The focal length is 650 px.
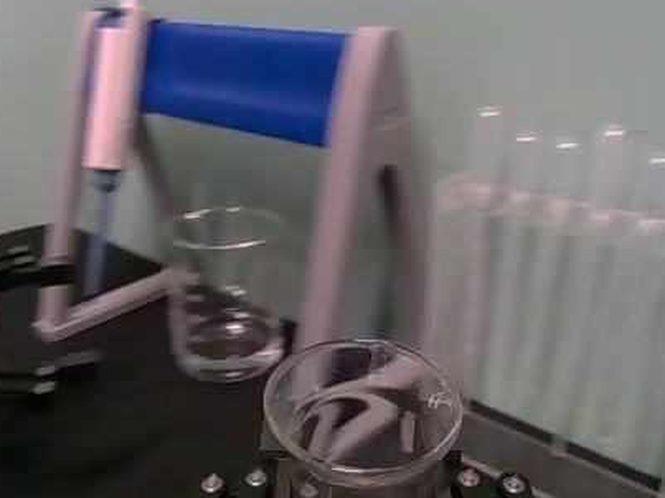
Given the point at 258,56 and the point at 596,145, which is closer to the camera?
the point at 596,145

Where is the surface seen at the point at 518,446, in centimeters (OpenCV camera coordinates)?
(12.5, 13.2, 44.1)

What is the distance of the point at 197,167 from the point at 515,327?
0.353 m

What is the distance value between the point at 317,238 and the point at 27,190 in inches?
25.97

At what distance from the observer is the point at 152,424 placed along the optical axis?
46.2 centimetres

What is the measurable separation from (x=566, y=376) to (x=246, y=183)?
0.327 m

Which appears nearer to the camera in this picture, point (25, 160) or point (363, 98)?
point (363, 98)

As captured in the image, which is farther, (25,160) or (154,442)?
(25,160)

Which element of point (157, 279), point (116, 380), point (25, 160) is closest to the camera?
point (116, 380)

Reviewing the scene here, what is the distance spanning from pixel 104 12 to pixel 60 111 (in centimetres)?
33.9

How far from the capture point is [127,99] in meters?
0.471

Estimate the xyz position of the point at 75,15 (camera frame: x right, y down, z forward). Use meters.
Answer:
(-0.281, -0.255, 0.695)

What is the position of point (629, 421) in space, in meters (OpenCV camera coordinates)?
(0.192, 0.111, 0.424)

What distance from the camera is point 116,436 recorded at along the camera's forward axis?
450 millimetres

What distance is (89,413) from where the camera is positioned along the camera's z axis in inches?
18.60

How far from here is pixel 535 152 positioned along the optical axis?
354mm

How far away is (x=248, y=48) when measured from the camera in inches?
16.38

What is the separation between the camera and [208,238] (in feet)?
1.756

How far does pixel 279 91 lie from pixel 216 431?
236mm

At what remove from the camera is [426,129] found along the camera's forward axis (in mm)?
459

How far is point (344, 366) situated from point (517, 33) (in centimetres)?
30.3

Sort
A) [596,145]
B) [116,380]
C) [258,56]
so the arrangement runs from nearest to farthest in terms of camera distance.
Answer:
[596,145] < [258,56] < [116,380]

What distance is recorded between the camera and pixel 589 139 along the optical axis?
38.8cm
